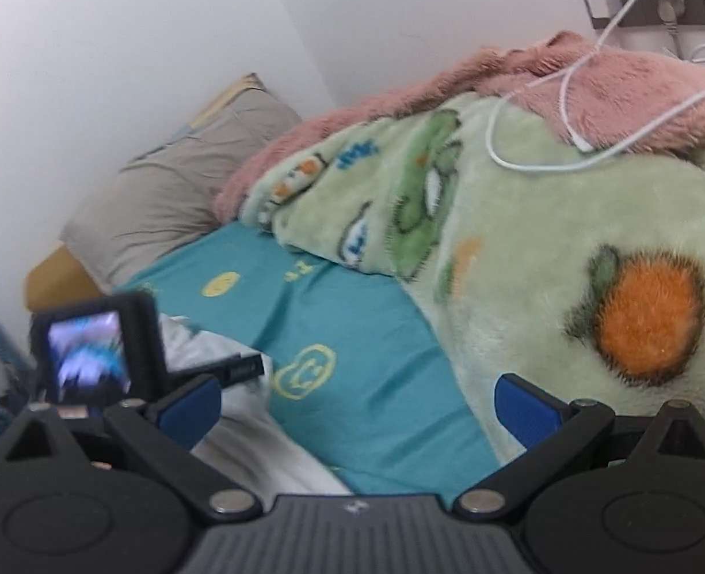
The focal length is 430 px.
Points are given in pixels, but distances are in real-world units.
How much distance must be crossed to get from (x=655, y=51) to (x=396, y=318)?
43.8 centimetres

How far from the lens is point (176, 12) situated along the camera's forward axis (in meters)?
0.993

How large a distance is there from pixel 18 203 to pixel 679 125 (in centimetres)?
142.9

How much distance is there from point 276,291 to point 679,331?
520 mm

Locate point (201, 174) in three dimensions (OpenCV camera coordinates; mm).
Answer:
(-370, -274, 980)

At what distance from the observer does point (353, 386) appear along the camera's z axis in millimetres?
384

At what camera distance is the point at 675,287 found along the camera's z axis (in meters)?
0.121

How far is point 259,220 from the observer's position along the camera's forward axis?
72.8 centimetres

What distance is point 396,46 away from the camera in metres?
0.831

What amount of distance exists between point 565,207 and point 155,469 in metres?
0.209

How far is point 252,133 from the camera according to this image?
3.368 ft

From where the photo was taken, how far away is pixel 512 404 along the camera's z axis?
116 mm

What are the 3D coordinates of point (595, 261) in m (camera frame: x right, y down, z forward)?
(0.102, -0.010, 0.160)

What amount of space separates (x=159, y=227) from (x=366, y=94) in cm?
64.2

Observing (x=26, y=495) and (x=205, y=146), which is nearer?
(x=26, y=495)

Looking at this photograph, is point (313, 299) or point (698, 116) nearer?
point (698, 116)

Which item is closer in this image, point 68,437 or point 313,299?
point 68,437

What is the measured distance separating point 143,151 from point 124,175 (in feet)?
0.519

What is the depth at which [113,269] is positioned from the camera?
92.3cm

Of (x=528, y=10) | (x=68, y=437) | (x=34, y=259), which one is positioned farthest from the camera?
(x=34, y=259)

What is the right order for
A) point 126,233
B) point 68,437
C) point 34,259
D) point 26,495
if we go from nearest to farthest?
point 26,495, point 68,437, point 126,233, point 34,259

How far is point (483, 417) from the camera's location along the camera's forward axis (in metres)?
0.247

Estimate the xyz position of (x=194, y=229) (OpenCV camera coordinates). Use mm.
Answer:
(-378, -137, 969)
